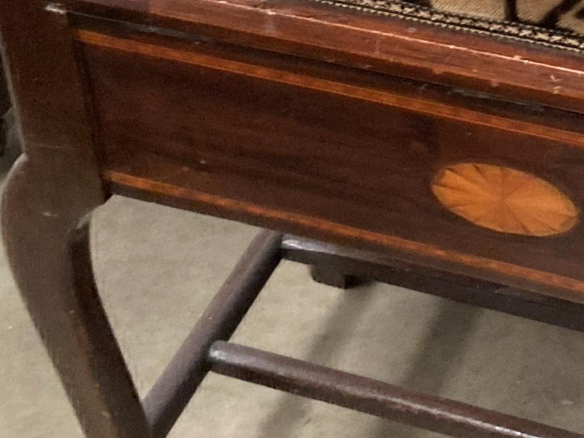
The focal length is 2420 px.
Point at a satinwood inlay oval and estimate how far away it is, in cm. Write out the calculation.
Location: (504, 198)
Opposite edges: (432, 180), (577, 219)
Size in the image = √((577 − 432)² + (219 − 180)²) = 150 px
Physical size ≈ 7.3 cm
Distance = focal length × physical size / size in the image = 2420 × 7.3 / 150 = 117.8 cm
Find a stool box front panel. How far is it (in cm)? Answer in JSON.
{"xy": [551, 203], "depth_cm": 116.7}
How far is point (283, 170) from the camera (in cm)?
121.6
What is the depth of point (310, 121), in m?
1.190
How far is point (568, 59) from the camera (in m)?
1.122
